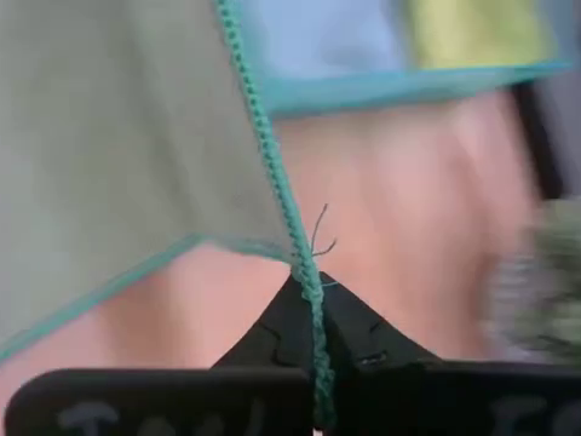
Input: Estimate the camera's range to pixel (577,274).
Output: Roughly 213 mm
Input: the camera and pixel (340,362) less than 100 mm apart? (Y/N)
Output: Y
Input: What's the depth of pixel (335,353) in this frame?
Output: Roughly 74 mm
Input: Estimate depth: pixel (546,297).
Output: Roughly 220 mm
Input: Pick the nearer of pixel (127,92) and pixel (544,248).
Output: Pixel (127,92)
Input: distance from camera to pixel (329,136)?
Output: Roughly 260 mm
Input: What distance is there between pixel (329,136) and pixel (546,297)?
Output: Roughly 154 mm
